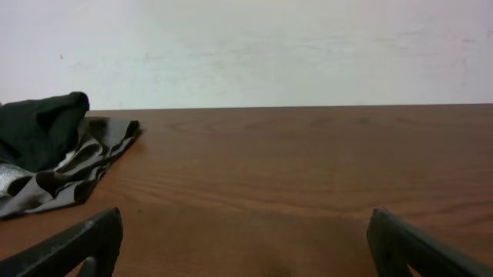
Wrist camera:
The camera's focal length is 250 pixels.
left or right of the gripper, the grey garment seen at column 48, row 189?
My answer: left.
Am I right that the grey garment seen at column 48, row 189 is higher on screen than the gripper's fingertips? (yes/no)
Yes.
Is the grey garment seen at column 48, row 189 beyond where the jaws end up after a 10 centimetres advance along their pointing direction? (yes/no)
Yes
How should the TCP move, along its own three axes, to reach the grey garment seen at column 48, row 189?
The gripper should go 29.4 centimetres to the left, 15.3 centimetres down and 23.0 centimetres forward.
